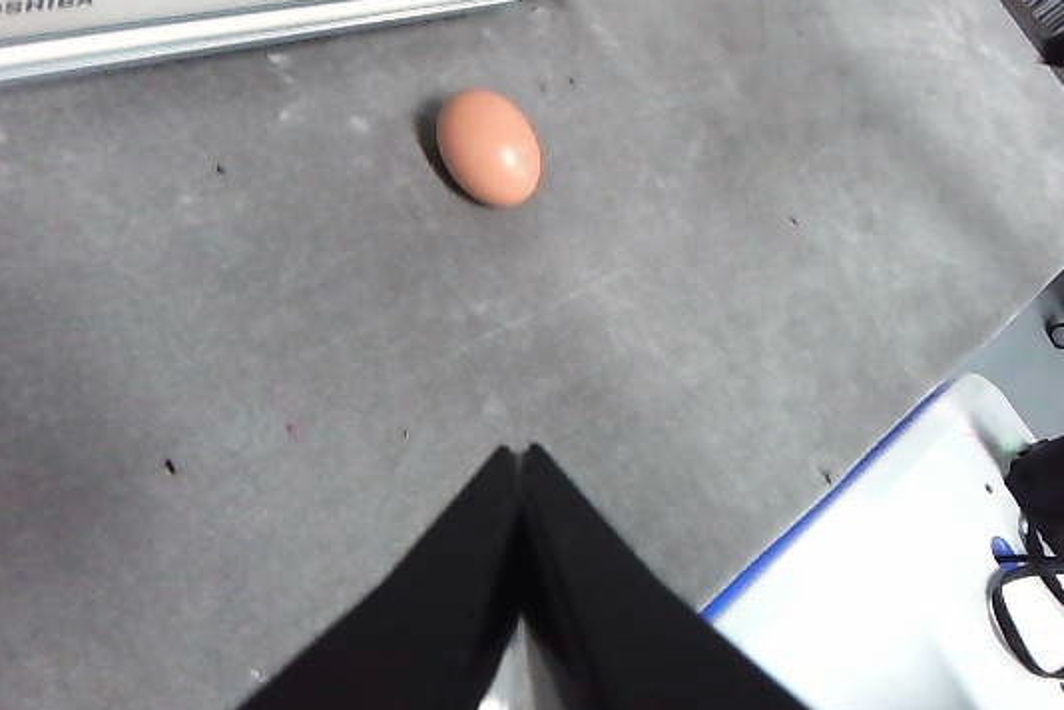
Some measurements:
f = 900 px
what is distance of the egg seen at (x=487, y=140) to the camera 0.411 metres.
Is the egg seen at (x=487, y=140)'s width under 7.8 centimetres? Yes.
